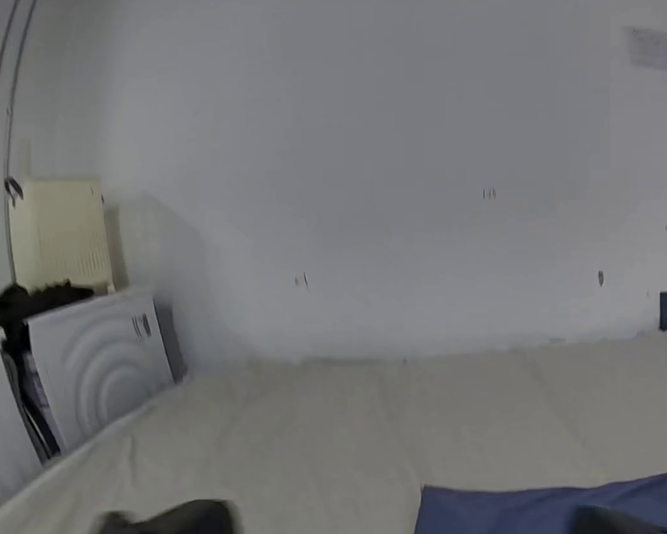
Say whether the point at (x=446, y=182) is located less than 1300 millimetres from the camera that shot this.
A) No B) Yes
-> B
What's the distance from my viewpoint to the point at (x=567, y=497)?
A) 311 millimetres B) 824 millimetres C) 507 millimetres
-> A
So how far is the point at (x=446, y=182) from the point at (x=163, y=348)?
A) 741 millimetres B) 1177 millimetres
-> B
How far into the scene is the point at (x=372, y=386), counting from the camera?
A) 816 millimetres B) 348 millimetres C) 533 millimetres D) 1251 millimetres
-> A
distance from camera to the point at (x=163, y=348)?
A) 5055 millimetres B) 2589 millimetres C) 1326 millimetres D) 9870 millimetres
-> C
closer one? the point at (x=583, y=419) / the point at (x=346, y=320)
A) the point at (x=346, y=320) B) the point at (x=583, y=419)
-> B
